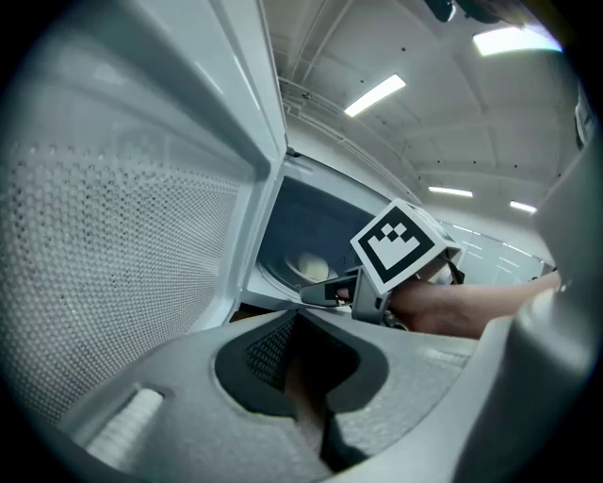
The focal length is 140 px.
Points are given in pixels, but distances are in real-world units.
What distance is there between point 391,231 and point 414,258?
0.031m

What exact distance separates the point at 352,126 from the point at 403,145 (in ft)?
5.224

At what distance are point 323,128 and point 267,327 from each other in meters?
3.652

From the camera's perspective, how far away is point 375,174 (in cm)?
355.3

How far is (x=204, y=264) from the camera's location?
0.311 ft

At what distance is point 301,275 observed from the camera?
27.8 centimetres

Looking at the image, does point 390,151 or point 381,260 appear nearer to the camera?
point 381,260

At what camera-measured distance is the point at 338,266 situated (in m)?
0.496

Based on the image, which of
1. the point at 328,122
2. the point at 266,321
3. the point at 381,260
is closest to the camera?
the point at 266,321

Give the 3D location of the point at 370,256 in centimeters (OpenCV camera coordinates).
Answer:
(6.4, 1.4, 12.1)

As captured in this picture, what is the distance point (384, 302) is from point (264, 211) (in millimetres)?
157

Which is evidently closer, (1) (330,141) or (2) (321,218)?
(2) (321,218)

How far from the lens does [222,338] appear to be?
0.062 m

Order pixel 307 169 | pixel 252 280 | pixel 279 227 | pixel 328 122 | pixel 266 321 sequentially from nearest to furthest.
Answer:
pixel 266 321
pixel 307 169
pixel 252 280
pixel 279 227
pixel 328 122

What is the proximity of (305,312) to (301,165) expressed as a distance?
168mm

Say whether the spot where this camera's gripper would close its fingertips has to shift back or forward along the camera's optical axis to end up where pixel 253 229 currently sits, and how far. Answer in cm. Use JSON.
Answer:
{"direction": "forward", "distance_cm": 4.0}

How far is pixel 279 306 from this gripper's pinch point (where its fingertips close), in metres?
0.135

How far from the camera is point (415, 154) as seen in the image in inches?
116.99

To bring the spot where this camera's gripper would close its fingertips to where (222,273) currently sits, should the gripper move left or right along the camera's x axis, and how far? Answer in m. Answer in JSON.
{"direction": "left", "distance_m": 0.087}

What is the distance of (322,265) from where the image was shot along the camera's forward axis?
303 millimetres

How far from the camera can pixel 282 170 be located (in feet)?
0.561

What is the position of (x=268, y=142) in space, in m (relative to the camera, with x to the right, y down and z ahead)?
(-0.023, -0.069, 0.088)

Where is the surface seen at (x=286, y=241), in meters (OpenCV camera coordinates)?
(-0.045, 0.005, 0.477)

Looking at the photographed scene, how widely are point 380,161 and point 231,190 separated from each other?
4143mm

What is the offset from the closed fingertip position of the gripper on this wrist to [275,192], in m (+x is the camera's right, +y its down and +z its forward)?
(-0.040, -0.115, 0.068)

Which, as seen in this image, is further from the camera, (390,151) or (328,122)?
(390,151)

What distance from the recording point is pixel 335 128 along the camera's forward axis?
2.658 meters
